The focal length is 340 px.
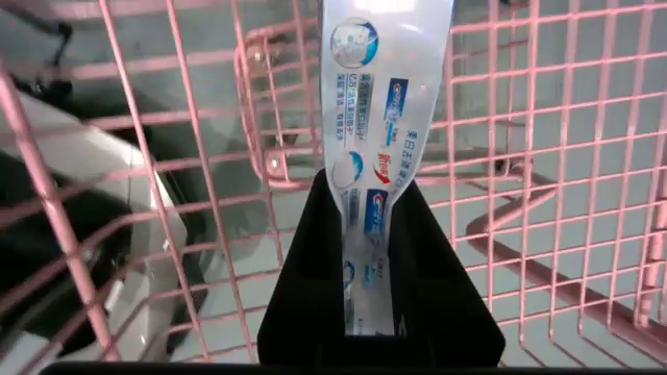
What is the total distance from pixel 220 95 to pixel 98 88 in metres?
0.25

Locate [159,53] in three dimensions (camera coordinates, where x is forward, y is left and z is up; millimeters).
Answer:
(726, 360, 290)

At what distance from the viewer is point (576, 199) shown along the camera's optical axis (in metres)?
0.89

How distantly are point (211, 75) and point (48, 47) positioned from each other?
1.069 ft

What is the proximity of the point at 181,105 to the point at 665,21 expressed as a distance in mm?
1165

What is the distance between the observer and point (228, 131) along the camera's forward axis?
778 mm

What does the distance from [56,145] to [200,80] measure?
319 millimetres

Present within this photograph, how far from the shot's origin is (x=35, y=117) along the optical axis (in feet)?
1.67

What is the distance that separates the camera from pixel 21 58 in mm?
711

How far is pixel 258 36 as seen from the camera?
63.6 centimetres

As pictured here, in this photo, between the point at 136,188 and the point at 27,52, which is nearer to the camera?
the point at 136,188

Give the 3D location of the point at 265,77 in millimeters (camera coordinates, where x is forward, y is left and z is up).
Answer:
(678, 128, 223)

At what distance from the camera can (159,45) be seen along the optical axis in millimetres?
728

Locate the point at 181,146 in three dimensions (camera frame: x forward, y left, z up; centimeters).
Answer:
(76.3, 32.9, 9.7)

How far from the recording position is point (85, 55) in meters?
0.72

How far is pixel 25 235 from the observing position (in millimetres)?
549

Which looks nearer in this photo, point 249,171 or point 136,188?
point 136,188

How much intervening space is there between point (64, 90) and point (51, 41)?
22.9cm

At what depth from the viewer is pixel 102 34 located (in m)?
0.71

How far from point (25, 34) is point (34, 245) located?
17.90 inches
